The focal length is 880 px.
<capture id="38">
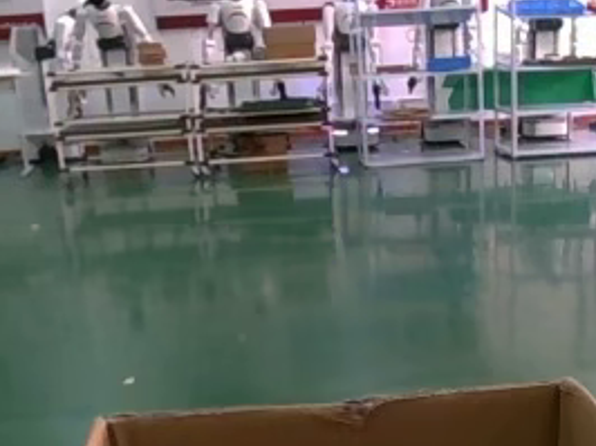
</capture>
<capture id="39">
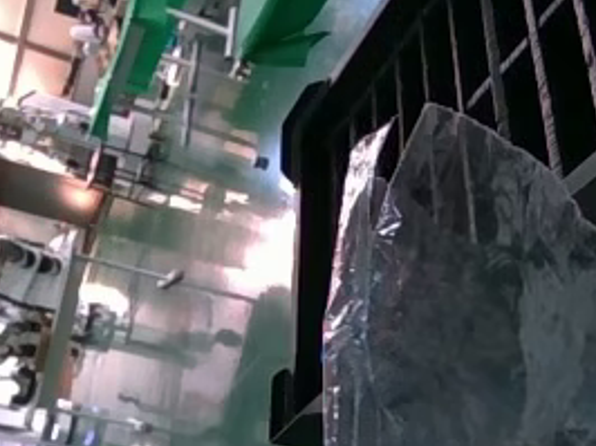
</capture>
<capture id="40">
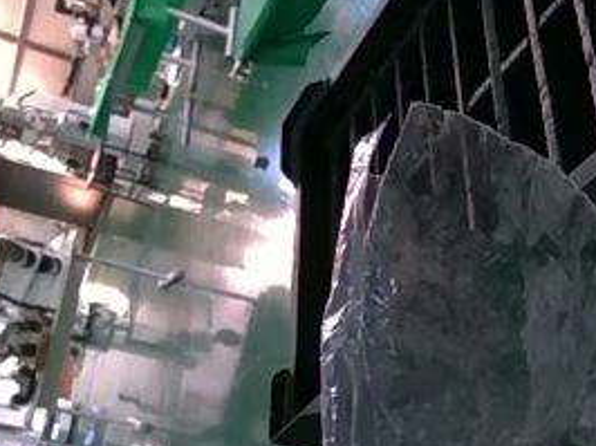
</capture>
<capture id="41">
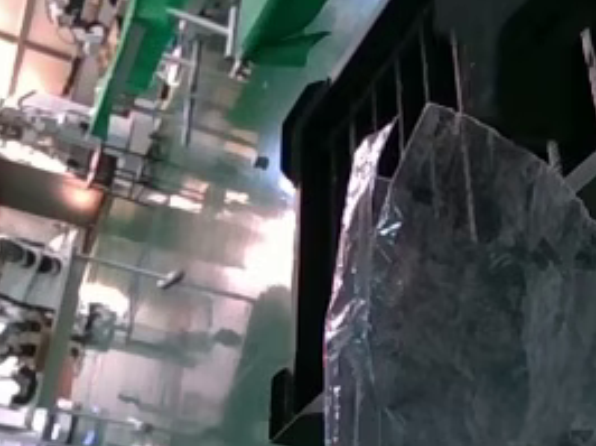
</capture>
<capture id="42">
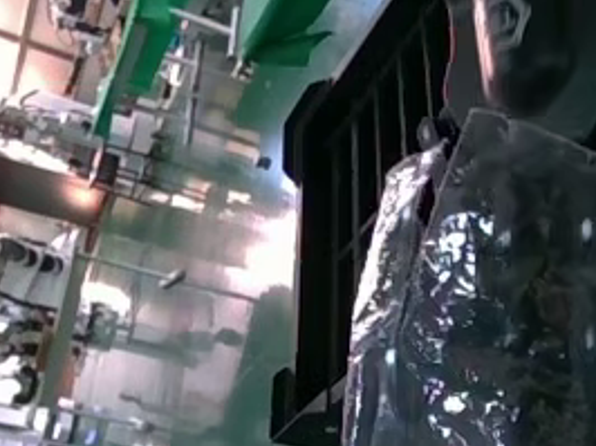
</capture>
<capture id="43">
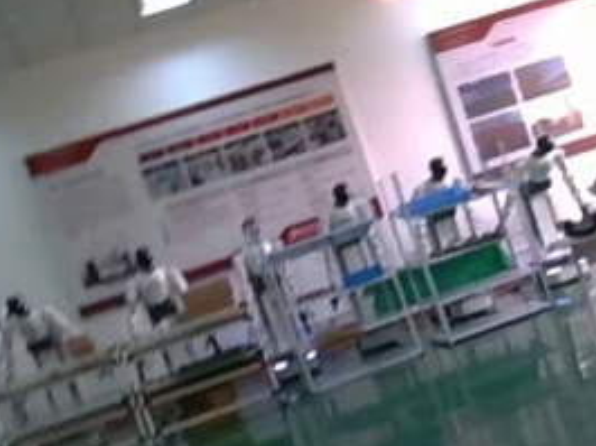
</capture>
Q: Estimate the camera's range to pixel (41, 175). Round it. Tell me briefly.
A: I'd say 24 feet.
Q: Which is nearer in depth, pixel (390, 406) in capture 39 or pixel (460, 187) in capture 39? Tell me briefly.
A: Pixel (390, 406) in capture 39, it seems.
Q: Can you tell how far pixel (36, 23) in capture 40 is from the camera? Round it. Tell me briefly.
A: Its depth is about 25 feet.
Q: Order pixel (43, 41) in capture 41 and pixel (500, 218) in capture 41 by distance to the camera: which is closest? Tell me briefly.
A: That would be pixel (500, 218) in capture 41.
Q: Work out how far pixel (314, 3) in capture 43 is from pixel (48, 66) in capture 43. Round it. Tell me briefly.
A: roughly 7 feet
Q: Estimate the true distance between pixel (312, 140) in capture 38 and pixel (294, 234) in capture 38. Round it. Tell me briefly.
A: 7 feet or so.
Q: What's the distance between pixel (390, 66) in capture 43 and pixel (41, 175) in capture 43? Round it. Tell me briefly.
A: ~10 feet
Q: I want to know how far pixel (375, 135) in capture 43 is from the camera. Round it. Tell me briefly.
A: It's about 25 feet away.
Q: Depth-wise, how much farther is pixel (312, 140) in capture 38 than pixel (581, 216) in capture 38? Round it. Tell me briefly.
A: Estimated 6 feet.
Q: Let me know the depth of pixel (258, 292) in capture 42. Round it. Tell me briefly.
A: 13 feet, roughly.
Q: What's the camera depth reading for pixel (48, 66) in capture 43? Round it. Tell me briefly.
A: Around 24 feet.
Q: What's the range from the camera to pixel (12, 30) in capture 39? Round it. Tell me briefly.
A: Roughly 25 feet.
